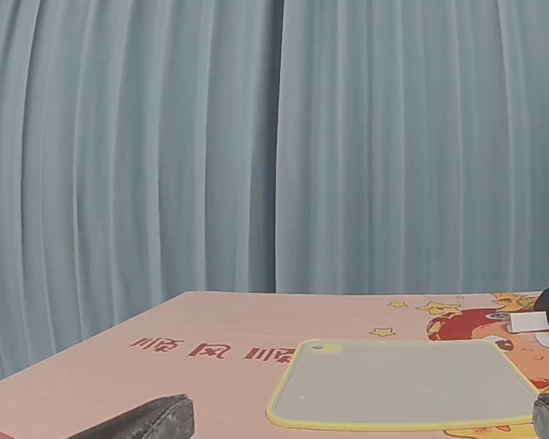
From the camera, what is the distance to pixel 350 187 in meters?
1.22

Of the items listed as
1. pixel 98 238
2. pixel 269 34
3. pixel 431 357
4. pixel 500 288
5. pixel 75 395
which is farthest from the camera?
pixel 98 238

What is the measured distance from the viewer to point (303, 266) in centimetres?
126.4

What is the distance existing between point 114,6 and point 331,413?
176.0 centimetres

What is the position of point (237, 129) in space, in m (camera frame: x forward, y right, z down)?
(1.295, -0.134, -0.314)

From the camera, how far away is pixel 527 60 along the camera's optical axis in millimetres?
1061

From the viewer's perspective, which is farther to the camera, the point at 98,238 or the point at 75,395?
the point at 98,238

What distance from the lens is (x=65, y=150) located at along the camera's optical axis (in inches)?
59.45

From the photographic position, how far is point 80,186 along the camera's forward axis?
58.65 inches

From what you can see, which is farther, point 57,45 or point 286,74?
point 57,45

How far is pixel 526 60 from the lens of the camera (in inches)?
41.84

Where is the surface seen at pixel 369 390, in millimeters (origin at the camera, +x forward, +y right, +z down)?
(334, 88, 169)

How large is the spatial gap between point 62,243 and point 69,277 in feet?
0.48

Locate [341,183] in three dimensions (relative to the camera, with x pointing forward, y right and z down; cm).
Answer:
(121.2, 22.2, -11.9)

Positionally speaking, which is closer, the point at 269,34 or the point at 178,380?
the point at 178,380

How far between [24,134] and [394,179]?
162.8cm

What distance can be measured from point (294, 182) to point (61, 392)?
1.00 meters

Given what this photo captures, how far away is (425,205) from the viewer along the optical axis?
3.821ft

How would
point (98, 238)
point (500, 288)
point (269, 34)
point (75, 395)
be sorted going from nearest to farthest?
1. point (75, 395)
2. point (500, 288)
3. point (269, 34)
4. point (98, 238)

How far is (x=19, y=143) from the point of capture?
1554 millimetres

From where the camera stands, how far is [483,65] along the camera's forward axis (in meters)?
1.10

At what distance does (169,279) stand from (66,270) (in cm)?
51.3

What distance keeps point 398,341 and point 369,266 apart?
2.599 ft
